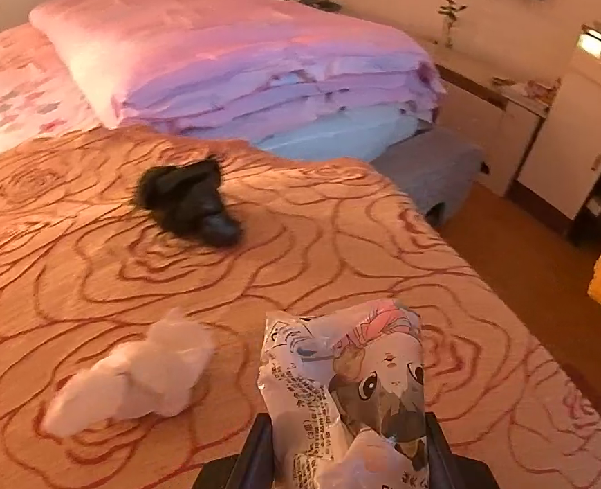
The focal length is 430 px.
Check whether the camera can see a wrapper. Yes
The spot at pixel x=548, y=44 closer than 210 cm to the lens? Yes
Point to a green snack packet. I can't tell, because I don't see any green snack packet.
How far does the spot at pixel x=382, y=382 lie from the point of view of this shot, in centimetres? 11.1 cm
